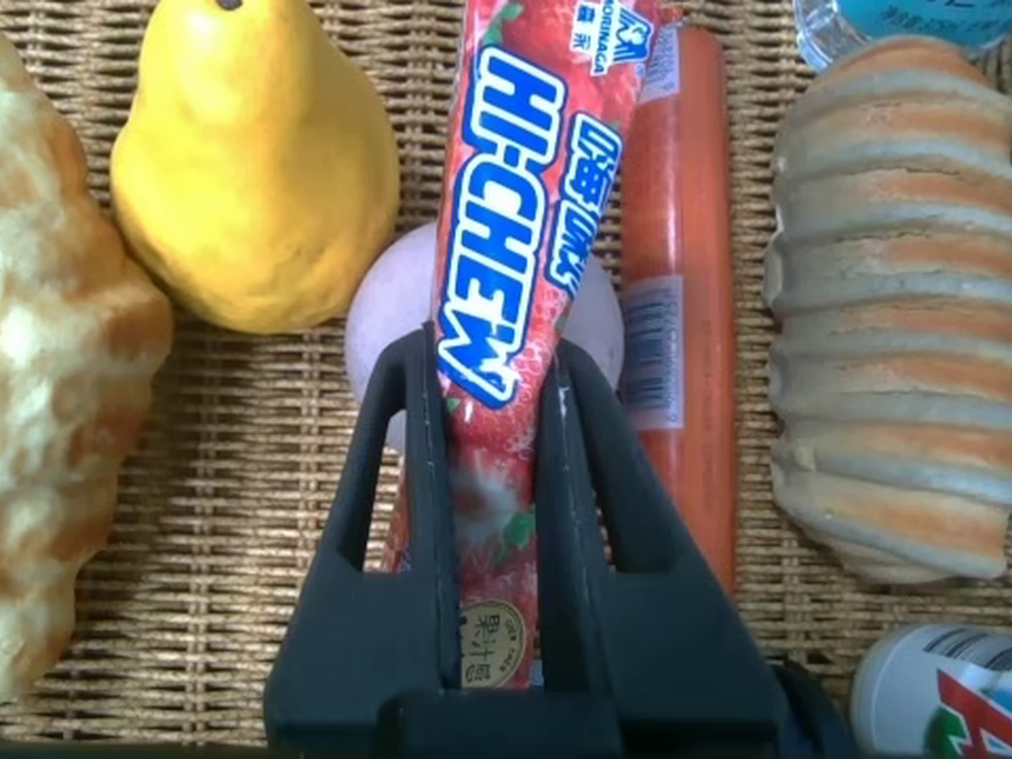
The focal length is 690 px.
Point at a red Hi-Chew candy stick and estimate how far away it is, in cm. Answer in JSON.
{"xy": [502, 251], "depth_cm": 10.2}
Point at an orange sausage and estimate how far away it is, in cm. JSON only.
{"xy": [684, 317], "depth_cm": 17.9}
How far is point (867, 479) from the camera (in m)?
0.170
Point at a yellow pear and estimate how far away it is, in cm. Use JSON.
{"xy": [256, 180], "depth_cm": 13.6}
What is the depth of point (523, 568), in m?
0.114
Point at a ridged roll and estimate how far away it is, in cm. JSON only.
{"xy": [911, 317], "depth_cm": 16.9}
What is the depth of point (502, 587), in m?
0.113
